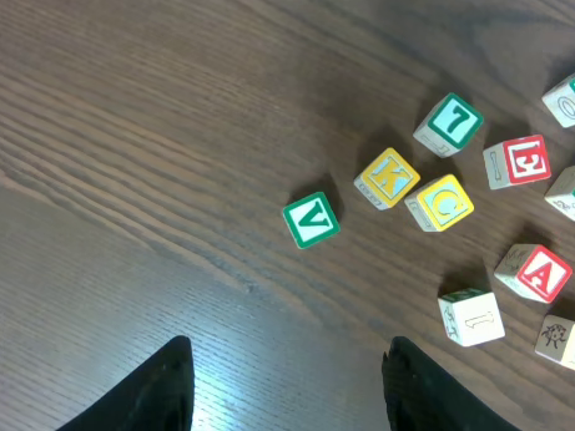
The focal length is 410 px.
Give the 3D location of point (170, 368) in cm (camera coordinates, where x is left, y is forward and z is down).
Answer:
(2.2, 7.7, 2.9)

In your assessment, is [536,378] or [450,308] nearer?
[450,308]

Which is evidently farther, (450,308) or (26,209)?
(26,209)

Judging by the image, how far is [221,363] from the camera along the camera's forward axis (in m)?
0.293

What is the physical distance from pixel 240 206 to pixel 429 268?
0.147 m

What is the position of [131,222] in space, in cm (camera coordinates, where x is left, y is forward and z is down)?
(11.5, 29.9, 0.5)

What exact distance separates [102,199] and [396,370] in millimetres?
271

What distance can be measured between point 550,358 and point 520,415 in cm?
5.1

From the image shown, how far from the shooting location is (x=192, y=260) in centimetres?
29.8

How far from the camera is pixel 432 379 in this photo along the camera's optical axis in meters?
0.072

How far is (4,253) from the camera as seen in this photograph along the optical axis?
0.974 ft

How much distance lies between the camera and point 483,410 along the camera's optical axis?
0.062m

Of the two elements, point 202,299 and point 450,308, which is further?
point 202,299

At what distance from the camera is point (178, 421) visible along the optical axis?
8.4cm

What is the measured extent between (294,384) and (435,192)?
0.553 ft

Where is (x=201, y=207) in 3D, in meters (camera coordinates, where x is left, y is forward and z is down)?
(0.064, 0.300, -0.006)

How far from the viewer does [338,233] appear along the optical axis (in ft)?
0.983

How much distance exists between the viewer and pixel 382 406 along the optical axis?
29.3 cm

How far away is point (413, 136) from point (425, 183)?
0.037m

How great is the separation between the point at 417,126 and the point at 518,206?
96 millimetres

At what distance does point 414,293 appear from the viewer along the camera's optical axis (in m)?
0.298
